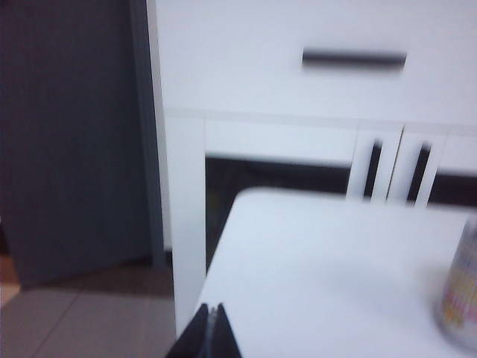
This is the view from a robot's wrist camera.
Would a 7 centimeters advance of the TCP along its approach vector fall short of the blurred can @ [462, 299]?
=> Yep.
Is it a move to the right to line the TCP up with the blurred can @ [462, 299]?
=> Yep.
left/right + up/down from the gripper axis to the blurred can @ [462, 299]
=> Right 19.5 centimeters, down 15.2 centimeters.
